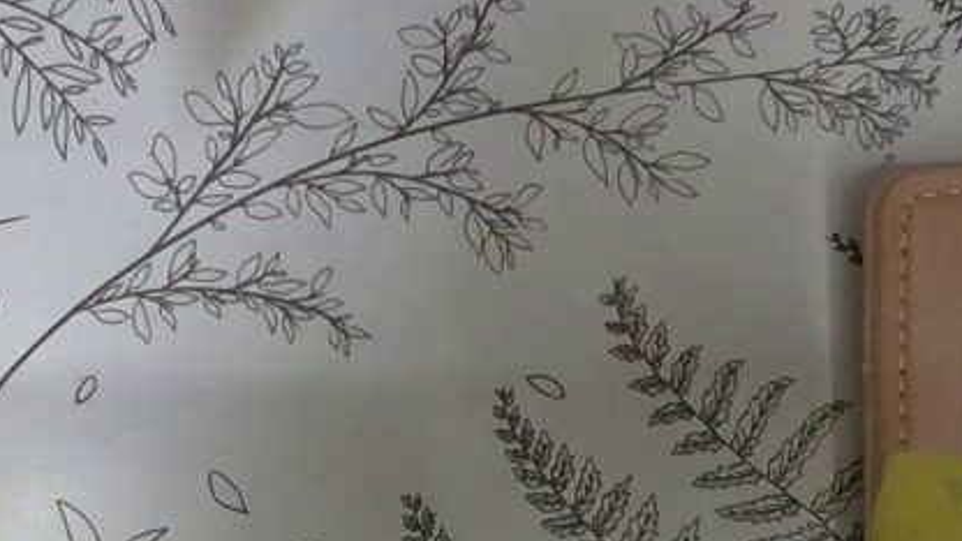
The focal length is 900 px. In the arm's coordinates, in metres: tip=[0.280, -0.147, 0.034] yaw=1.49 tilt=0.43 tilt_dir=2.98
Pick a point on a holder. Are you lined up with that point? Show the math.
Holder: pixel (944, 320)
Spot straight below the gripper: (418, 445)
Gap right in the image ≈ 0.068 m
Gap up in the image ≈ 0.015 m
Image right, in the arm's axes = (cos(yaw), sin(yaw)) = (cos(1.49), sin(1.49)) = (0.081, 0.997)
Image up, in the arm's axes = (-sin(yaw), cos(yaw)) = (-0.997, 0.081)
Move = gap right · image right + gap up · image up = 0.068 · (0.081, 0.997) + 0.015 · (-0.997, 0.081) = (-0.009, 0.069) m
Target = tip + move = (0.280, -0.147) + (-0.009, 0.069) = (0.271, -0.078) m
Distance to move = √((-0.009)² + 0.069²) = 0.070 m
Lined up (within 0.02 m)? 0.070 ≥ 0.02, so no
